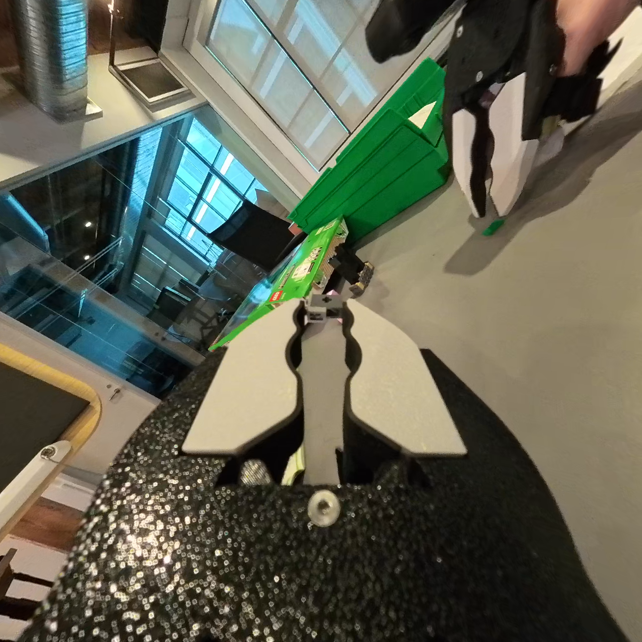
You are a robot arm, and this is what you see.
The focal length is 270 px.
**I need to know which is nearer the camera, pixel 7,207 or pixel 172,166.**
Pixel 7,207.

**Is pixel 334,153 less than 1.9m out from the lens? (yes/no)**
No.

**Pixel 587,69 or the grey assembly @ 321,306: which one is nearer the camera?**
The grey assembly @ 321,306.

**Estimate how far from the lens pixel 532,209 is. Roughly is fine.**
~0.2m.

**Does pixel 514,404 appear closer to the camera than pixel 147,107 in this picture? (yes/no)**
Yes.

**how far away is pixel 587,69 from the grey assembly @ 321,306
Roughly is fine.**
~0.3m.

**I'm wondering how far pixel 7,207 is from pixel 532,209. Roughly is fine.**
~4.1m.

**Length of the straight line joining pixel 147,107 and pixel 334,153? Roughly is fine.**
~2.3m.

